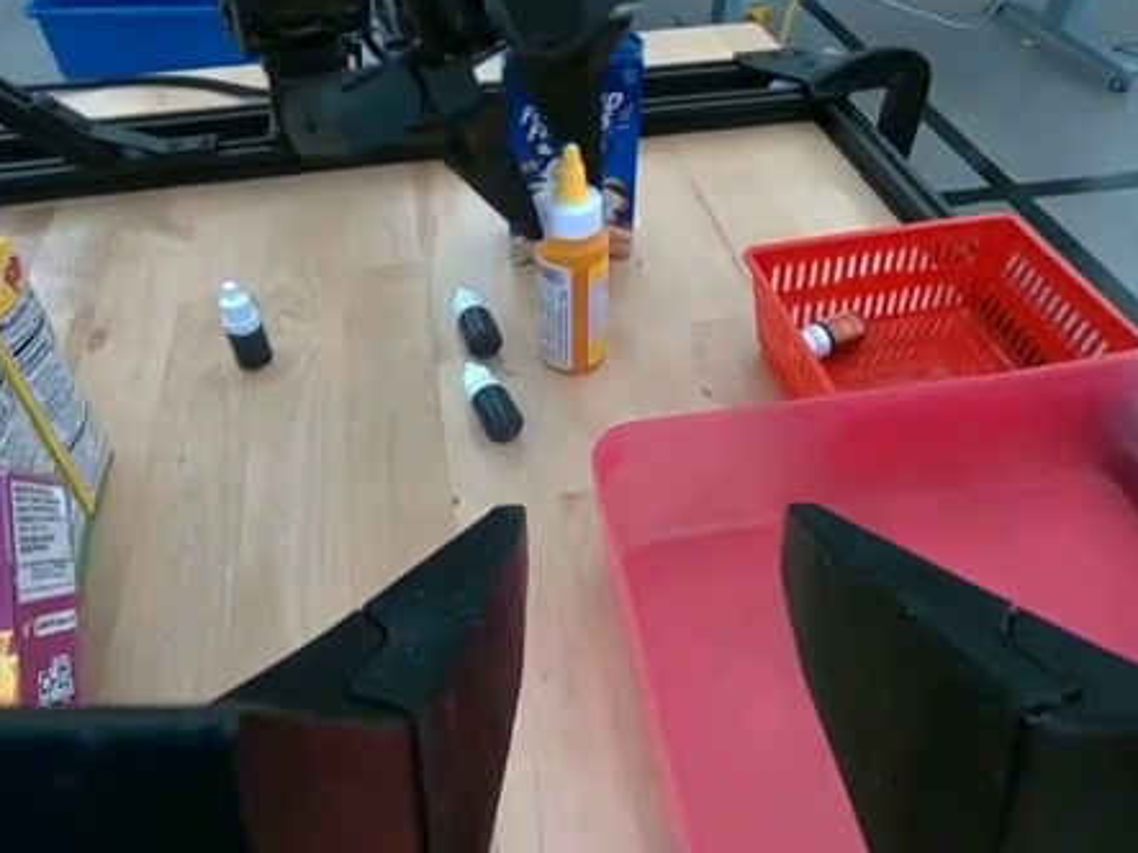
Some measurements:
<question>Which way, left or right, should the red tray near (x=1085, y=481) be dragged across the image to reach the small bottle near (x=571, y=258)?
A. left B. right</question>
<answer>A.</answer>
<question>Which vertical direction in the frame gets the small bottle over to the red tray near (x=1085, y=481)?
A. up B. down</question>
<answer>B.</answer>
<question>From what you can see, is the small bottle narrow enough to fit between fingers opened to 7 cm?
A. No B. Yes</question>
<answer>B.</answer>
